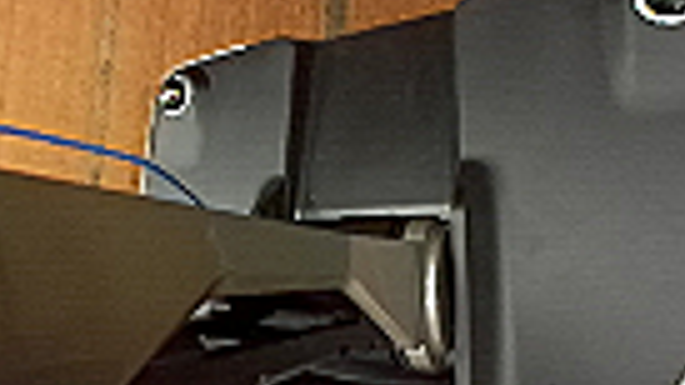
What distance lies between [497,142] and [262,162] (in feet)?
0.837

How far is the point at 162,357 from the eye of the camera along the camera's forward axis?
6.90 inches

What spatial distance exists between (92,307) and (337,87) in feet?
1.513

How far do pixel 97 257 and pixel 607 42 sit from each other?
0.422 metres

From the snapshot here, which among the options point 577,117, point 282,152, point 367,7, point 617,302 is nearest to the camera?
point 617,302

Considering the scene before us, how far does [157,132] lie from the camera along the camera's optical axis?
0.601 metres

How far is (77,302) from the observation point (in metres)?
0.112

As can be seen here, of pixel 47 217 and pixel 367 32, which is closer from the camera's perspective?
pixel 47 217

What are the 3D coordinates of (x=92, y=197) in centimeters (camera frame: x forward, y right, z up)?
(12.8, -7.1, -0.1)

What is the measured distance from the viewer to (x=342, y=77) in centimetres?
54.7

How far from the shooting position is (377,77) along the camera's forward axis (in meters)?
0.524

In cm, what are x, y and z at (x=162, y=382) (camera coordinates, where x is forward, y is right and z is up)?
(15.1, -6.1, -6.5)

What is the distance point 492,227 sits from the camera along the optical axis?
15.01 inches

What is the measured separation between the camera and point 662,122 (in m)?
0.361

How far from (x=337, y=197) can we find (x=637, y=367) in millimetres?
304

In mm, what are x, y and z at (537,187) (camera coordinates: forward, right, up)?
(385, 166, 4)

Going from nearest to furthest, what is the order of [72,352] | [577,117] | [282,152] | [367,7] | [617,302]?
[72,352] < [617,302] < [577,117] < [282,152] < [367,7]

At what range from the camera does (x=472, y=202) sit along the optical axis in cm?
38.8

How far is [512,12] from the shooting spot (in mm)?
429

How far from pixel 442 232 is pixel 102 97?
100.9 cm

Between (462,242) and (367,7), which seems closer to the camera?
(462,242)

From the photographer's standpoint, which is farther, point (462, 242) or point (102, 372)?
point (462, 242)

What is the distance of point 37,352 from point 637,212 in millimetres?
393
